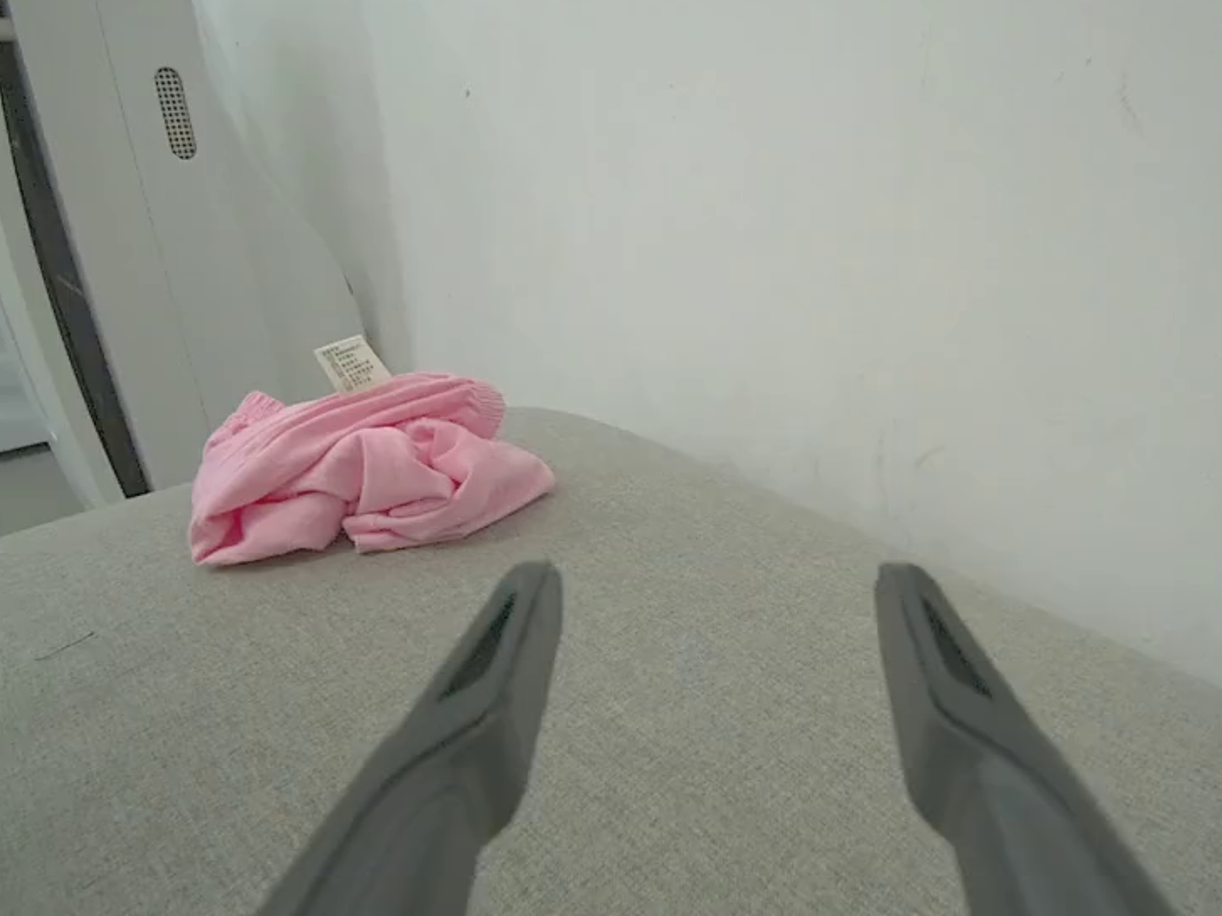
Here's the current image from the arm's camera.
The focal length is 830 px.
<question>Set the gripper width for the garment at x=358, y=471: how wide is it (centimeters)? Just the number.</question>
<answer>7.7</answer>
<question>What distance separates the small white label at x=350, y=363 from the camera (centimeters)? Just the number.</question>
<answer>40.1</answer>
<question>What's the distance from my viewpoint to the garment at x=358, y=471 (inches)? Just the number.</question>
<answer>15.4</answer>
